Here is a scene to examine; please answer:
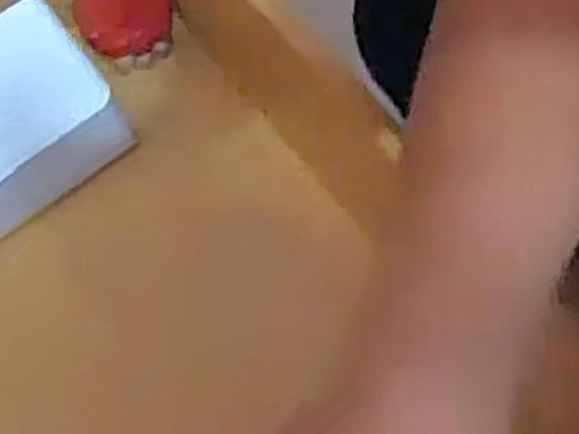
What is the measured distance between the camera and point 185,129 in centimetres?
69.0

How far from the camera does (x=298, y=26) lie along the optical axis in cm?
50.0

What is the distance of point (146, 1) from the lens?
0.66 metres

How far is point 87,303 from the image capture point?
0.71 metres

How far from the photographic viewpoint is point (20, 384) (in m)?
0.70

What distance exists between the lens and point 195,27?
679 millimetres

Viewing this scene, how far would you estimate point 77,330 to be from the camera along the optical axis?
713 mm
